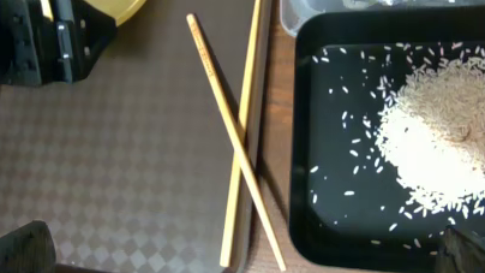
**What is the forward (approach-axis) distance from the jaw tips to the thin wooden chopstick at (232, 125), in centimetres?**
Approximately 22.5 cm.

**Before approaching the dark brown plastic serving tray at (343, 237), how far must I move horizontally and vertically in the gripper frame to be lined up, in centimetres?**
Right: 7.7 cm, then down: 13.4 cm.

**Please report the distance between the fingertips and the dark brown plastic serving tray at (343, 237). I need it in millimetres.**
Approximately 222 mm.

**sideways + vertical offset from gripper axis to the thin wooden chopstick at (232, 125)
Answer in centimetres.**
Left: 0.8 cm, then down: 7.3 cm.

